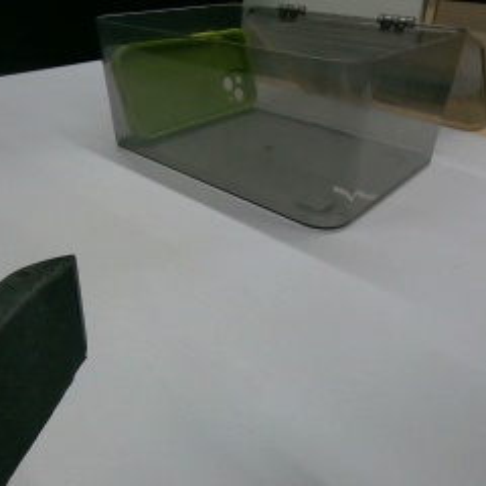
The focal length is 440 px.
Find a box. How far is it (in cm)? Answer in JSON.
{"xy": [290, 102], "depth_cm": 23.8}
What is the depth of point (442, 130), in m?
0.42
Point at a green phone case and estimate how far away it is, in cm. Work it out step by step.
Location: (183, 77)
Opposite edges: (176, 39), (193, 127)
Size in pixels = sqrt((193 - 176)**2 + (127 - 39)**2) = 90 px
Physical size ~ 5.4 cm
Distance from the camera = focal length * physical size / size in pixels = 440 * 5.4 / 90 = 26.4 cm
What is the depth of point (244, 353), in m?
0.18
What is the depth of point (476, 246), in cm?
25.6
